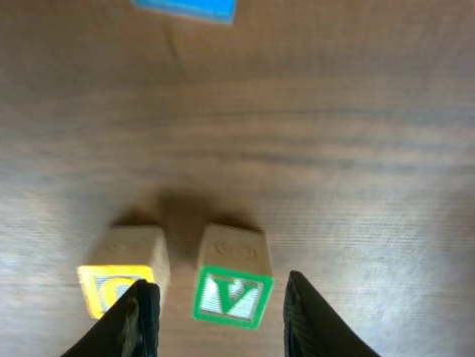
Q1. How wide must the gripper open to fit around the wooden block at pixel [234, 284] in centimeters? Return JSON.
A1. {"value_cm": 3.0}

